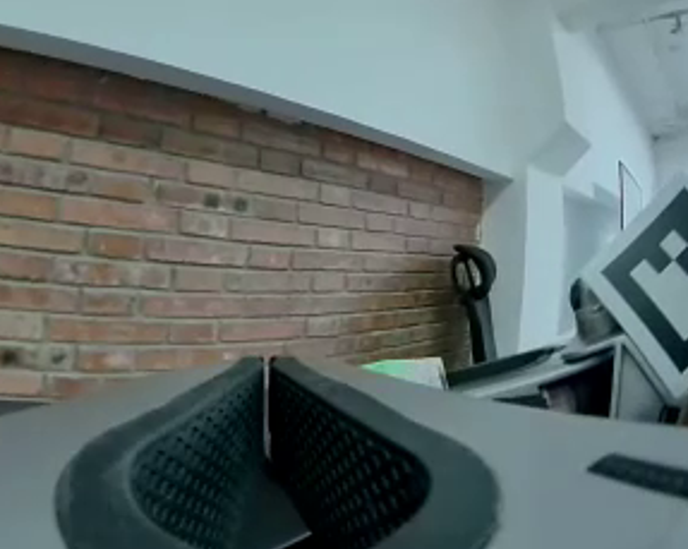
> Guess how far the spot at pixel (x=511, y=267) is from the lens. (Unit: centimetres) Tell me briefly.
The camera sees the spot at pixel (x=511, y=267) at a depth of 126.0 cm.
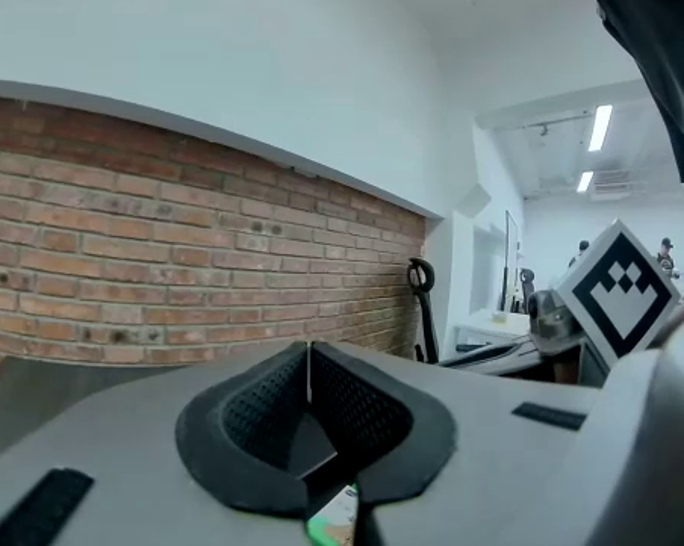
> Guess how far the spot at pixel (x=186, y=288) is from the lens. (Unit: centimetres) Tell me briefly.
The camera sees the spot at pixel (x=186, y=288) at a depth of 52.8 cm.
